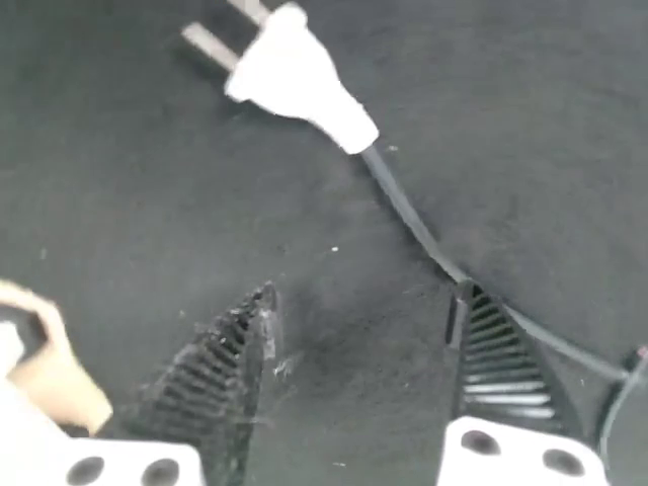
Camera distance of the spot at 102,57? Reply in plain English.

Its depth is about 11.3 cm.

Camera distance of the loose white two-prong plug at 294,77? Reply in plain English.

Its depth is about 11.8 cm.

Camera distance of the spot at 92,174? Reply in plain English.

Its depth is about 12.5 cm.

